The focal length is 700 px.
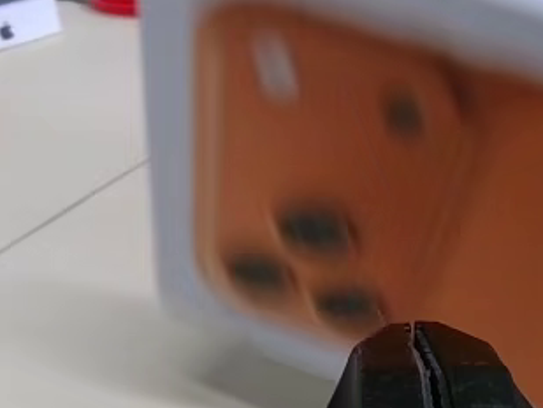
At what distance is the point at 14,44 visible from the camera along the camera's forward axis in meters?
0.549

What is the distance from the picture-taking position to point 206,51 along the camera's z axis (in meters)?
0.137

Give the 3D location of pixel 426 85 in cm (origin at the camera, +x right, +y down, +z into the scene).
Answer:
(2.6, -2.0, 11.8)

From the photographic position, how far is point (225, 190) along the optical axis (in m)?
0.155

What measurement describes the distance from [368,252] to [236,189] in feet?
0.106

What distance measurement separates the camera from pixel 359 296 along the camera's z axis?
0.486 ft

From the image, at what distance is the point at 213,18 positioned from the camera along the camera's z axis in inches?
5.19

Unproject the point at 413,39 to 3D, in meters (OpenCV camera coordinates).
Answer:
(0.023, -0.027, 0.115)

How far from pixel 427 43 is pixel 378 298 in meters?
0.056

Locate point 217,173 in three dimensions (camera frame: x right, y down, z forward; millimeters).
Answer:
(-11, -6, 153)

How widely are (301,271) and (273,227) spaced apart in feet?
0.040

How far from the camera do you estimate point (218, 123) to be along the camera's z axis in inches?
5.72

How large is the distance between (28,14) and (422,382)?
1.784 ft

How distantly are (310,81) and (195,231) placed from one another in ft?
0.185

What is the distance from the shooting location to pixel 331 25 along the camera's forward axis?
12.1cm

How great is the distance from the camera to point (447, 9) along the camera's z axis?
11.2 cm

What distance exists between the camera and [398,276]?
0.455 feet
